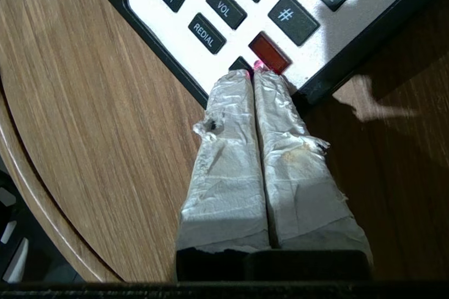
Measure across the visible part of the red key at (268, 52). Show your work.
Actual span: about 1.5 cm
Opposite edges: (254, 38), (285, 69)
Span in pixels = sqrt((285 - 254)^2 + (69 - 38)^2) = 44 px
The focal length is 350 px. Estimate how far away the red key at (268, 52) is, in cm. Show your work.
Depth = focal length * actual span / span in pixels = 350 * 1.5 / 44 = 11.9 cm
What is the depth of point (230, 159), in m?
0.085
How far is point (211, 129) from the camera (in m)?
0.096
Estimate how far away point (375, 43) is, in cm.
10.1
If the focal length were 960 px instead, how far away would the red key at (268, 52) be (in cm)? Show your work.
Depth = focal length * actual span / span in pixels = 960 * 1.5 / 44 = 32.7 cm
